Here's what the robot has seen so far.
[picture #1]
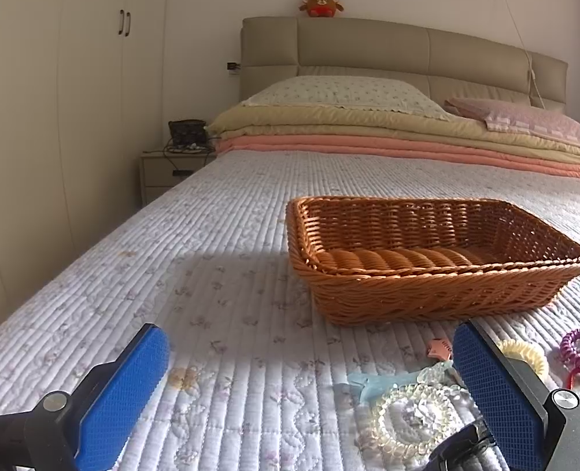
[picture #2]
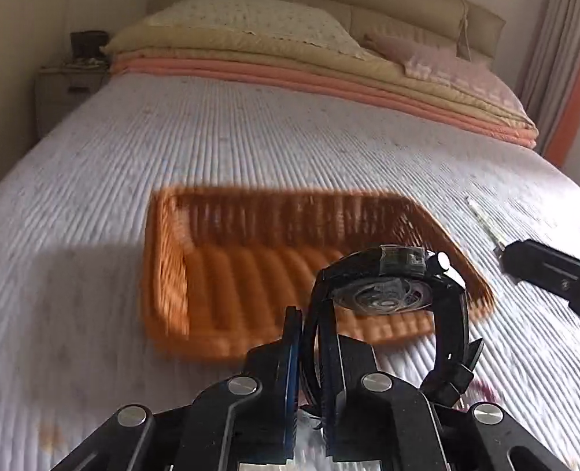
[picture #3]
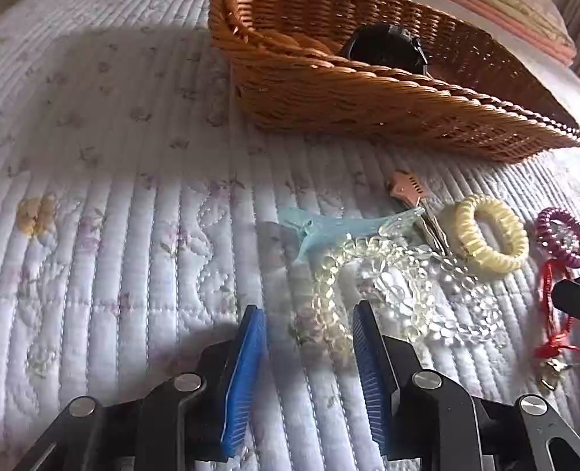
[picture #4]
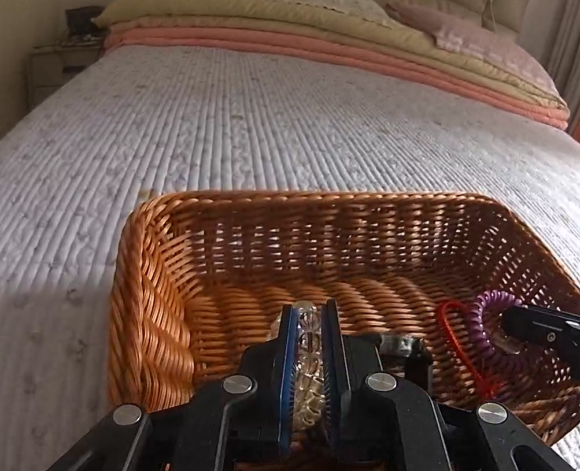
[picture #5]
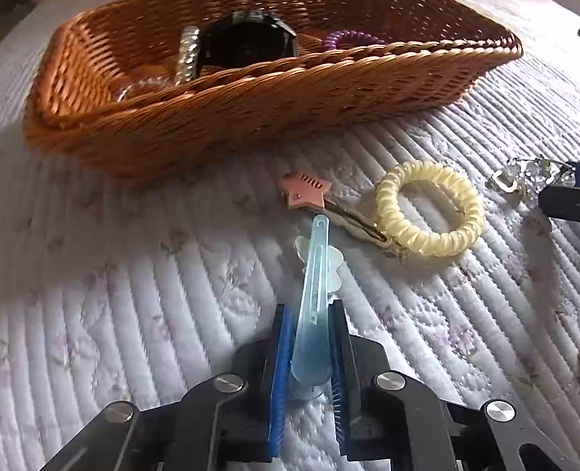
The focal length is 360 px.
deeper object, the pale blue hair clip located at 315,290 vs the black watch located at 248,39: black watch
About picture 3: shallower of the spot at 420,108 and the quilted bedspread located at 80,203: quilted bedspread located at 80,203
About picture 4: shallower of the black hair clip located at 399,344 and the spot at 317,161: black hair clip located at 399,344
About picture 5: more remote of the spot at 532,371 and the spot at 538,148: spot at 538,148
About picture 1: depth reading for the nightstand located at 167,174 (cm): 166.2
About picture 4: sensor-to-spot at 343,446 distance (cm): 6.5
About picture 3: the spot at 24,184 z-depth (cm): 13.0
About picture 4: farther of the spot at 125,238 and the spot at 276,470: spot at 125,238
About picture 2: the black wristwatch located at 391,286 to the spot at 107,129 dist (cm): 59.0
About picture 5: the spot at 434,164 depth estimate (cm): 16.6
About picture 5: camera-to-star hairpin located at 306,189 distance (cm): 15.4
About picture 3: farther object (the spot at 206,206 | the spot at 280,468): spot at 206,206
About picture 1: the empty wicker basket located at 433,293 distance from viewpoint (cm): 24.4
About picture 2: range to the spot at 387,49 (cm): 120.5
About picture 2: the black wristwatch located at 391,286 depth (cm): 12.9
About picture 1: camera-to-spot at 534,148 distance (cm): 111.6
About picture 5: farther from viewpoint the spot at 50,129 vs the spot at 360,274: spot at 360,274
